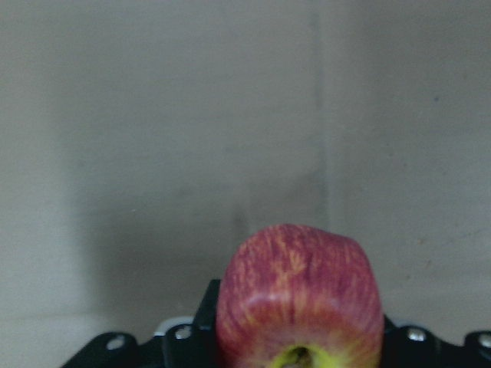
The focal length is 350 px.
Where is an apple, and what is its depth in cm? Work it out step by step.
Position in the image: (299, 306)
Edge pixels: (219, 295), (378, 295)
Size in pixels = 378 - 219 = 159 px
True size ~ 5.5 cm
Distance = focal length * true size / size in pixels = 350 * 5.5 / 159 = 12.1 cm
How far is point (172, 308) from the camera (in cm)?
17.5
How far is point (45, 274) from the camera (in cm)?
17.7
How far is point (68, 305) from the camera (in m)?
0.178
